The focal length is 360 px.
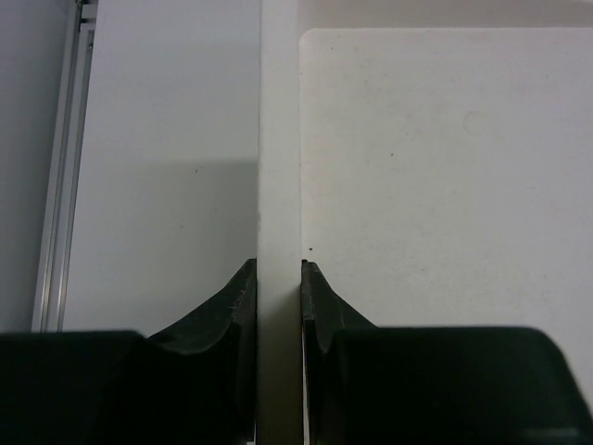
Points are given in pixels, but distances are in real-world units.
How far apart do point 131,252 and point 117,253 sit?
0.050 feet

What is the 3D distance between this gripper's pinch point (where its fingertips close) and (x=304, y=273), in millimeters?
27

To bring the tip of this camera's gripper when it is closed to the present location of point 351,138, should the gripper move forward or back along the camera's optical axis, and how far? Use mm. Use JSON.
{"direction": "forward", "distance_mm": 23}

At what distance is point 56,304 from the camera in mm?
387

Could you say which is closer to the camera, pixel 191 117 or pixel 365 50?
pixel 365 50

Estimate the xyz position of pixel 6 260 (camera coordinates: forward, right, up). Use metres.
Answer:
(0.412, -0.336, -0.043)

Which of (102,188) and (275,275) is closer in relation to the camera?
(275,275)

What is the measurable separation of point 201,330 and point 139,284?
34.3 cm

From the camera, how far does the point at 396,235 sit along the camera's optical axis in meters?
0.162

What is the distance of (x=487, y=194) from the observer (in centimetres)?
16.7

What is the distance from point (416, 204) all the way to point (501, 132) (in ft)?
0.188

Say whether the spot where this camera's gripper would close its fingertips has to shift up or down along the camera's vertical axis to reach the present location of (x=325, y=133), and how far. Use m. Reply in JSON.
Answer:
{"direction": "up", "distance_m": 0.061}

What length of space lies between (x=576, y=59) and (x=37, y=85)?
0.564m

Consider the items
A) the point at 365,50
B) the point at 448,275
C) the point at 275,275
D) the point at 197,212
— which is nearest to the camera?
the point at 275,275

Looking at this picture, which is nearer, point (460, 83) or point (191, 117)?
point (460, 83)

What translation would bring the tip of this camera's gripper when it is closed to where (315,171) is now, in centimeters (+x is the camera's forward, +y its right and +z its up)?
(2.0, 1.4, 4.2)

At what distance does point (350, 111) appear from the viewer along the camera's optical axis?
175 millimetres

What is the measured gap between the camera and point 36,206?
44.7 centimetres

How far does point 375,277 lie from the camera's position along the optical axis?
0.158 metres

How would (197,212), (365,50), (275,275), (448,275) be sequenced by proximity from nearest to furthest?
(275,275) → (448,275) → (365,50) → (197,212)

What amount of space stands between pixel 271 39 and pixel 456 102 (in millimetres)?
95

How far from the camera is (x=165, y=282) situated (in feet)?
1.265

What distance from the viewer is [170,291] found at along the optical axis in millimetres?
383

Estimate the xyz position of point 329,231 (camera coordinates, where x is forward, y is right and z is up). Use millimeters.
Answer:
(163, 13, -4)

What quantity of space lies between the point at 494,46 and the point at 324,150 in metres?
0.104

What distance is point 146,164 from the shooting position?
412 mm

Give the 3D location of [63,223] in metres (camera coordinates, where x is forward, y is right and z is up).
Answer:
(0.405, -0.266, -0.001)
